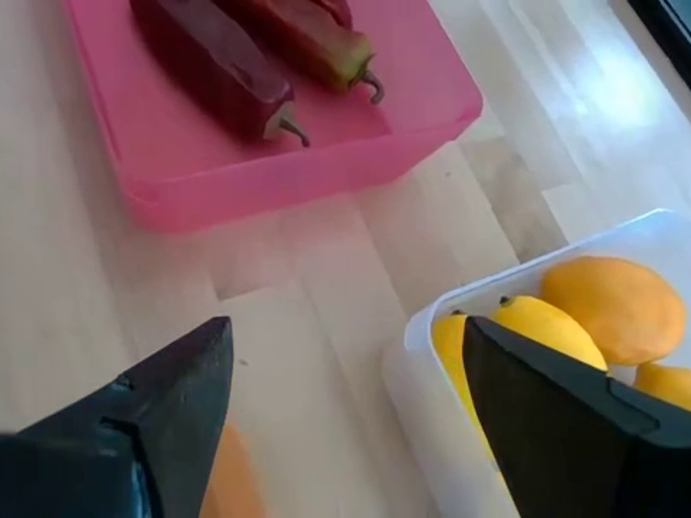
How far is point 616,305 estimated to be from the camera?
25.5 centimetres

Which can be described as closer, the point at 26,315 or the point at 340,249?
the point at 26,315

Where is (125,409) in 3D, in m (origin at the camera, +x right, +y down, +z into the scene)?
(-0.030, 0.021, 0.062)

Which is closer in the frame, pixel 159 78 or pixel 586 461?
pixel 586 461

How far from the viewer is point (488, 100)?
35.5 cm

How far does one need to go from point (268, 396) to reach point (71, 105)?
186 mm

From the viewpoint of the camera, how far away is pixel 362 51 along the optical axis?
0.284 metres

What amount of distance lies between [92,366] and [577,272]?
0.249 metres

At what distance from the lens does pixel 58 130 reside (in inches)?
9.27

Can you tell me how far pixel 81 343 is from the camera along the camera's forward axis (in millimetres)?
205

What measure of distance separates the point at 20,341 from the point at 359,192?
19.2 centimetres

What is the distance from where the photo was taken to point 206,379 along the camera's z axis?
0.072 metres

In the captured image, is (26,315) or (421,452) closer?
(26,315)

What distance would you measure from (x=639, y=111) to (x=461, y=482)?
0.363 meters

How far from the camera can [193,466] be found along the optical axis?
0.206ft

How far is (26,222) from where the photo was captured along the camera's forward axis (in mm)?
214

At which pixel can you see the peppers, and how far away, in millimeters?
[215,65], 246 millimeters

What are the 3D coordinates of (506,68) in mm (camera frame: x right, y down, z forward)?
(124, -149, 376)
